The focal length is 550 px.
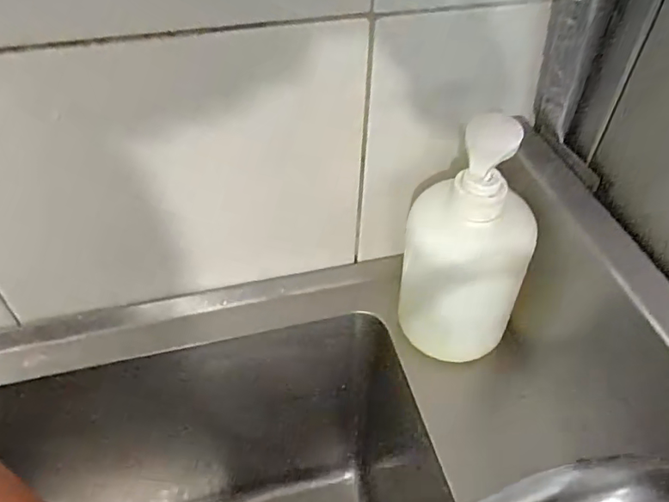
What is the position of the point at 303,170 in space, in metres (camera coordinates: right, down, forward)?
(-0.024, -0.064, 0.432)

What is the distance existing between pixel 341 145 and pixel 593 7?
0.180 m

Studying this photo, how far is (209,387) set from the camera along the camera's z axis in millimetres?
532

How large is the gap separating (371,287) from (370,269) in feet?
0.057

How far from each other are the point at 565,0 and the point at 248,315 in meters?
0.343

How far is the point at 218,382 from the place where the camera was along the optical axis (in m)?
0.526

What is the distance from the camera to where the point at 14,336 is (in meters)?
0.465

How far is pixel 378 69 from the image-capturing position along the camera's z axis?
0.374m

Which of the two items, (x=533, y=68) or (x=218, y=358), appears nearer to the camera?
(x=533, y=68)

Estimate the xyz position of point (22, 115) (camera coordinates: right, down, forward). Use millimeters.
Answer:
(-234, -102, 409)

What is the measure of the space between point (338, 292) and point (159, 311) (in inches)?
6.33

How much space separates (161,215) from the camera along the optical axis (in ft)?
1.608

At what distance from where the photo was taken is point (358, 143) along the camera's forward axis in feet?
1.271

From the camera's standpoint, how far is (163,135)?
387 mm

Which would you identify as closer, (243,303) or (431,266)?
(431,266)

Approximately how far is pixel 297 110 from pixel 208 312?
0.727 ft

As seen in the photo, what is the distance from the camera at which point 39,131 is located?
41.8 centimetres

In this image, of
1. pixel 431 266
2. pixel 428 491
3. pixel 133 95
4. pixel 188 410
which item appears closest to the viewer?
pixel 133 95

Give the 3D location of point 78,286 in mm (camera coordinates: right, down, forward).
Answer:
(-270, 38, 575)

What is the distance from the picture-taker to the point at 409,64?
37.9cm

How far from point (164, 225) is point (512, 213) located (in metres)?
0.308

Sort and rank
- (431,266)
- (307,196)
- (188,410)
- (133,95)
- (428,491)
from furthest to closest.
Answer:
(428,491) → (188,410) → (307,196) → (431,266) → (133,95)

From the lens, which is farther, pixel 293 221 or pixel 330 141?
pixel 293 221
